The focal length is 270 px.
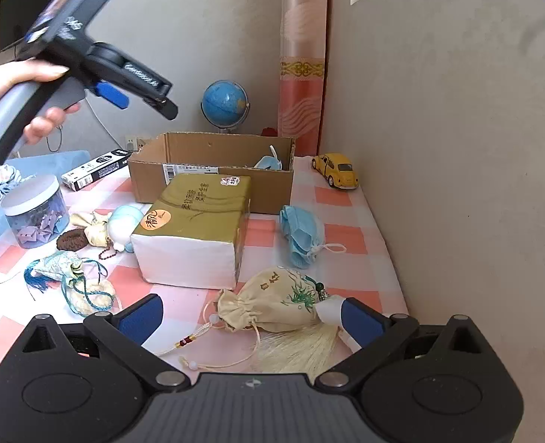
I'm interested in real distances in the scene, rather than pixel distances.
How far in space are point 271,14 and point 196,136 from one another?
99.6cm

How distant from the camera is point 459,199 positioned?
0.189 m

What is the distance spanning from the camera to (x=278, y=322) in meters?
0.197

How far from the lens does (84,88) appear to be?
0.638ft

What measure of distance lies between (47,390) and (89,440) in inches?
0.73

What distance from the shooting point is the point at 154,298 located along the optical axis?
0.113m

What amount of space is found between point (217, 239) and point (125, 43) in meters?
1.430

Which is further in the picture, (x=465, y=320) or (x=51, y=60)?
(x=51, y=60)

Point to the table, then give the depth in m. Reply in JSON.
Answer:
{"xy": [353, 252], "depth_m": 0.310}

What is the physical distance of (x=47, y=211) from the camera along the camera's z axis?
282mm

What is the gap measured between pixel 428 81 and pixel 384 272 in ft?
0.698

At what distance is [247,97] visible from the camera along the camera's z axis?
4.065 ft

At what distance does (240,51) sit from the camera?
3.672 feet

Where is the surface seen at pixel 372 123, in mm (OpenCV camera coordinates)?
(164, -160, 415)

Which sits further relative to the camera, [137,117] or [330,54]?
[137,117]

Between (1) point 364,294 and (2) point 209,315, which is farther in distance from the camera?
(1) point 364,294

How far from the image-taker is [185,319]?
22.0cm

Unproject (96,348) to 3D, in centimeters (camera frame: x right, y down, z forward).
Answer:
(-5.7, 4.1, 7.0)

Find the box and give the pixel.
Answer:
(262, 163)
